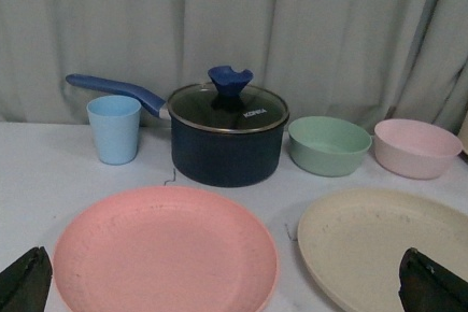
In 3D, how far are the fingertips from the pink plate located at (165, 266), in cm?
It measures 36.4cm.

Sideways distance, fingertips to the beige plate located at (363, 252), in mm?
Approximately 197mm right.

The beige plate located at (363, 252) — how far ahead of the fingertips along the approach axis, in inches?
11.1in forward.

